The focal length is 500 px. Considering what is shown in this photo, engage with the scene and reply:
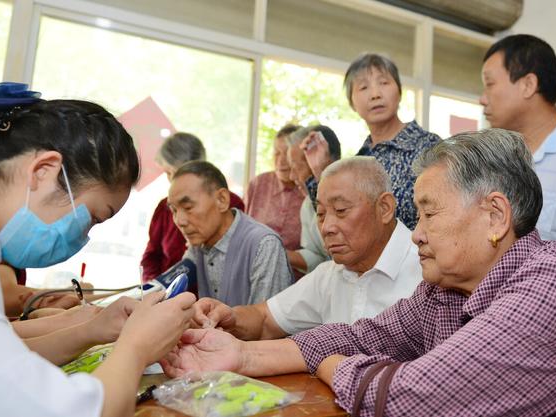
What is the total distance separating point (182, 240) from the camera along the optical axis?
121 inches

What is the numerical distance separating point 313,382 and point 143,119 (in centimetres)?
305

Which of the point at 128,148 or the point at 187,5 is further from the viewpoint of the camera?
the point at 187,5

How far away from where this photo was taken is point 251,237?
2443 millimetres

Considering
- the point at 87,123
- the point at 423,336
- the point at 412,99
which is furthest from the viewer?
the point at 412,99

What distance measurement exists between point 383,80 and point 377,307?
4.19 feet

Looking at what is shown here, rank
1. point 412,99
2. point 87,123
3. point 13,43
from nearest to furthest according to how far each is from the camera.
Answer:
point 87,123, point 13,43, point 412,99

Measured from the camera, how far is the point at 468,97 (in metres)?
5.35

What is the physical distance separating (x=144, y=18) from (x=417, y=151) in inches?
96.7

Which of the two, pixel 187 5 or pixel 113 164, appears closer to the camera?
pixel 113 164

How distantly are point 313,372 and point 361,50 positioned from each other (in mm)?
4039

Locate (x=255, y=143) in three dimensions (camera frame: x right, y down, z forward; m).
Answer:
(-0.19, -0.54, 4.17)

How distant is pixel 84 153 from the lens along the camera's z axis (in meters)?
0.96

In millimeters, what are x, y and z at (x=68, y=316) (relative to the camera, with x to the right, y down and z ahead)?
(-595, 307, 1408)

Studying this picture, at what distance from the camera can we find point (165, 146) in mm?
3235

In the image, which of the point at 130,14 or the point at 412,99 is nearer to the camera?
the point at 130,14

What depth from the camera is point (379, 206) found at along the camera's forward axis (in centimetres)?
186

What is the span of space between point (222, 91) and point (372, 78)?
1829 mm

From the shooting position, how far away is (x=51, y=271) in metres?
3.35

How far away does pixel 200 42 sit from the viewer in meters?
3.97

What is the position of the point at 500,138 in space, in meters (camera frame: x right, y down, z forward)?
(0.51, -0.16, 1.16)

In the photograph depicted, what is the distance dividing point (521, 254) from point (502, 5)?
4.94 m

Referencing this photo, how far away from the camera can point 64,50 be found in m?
3.54
